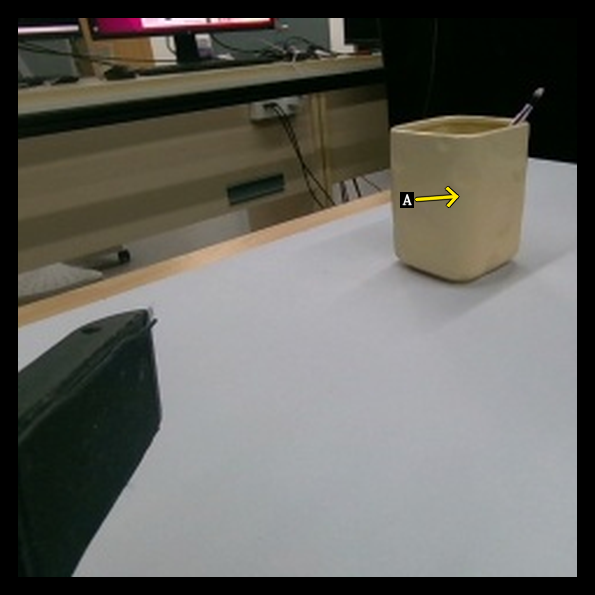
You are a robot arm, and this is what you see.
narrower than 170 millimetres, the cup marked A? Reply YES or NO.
YES
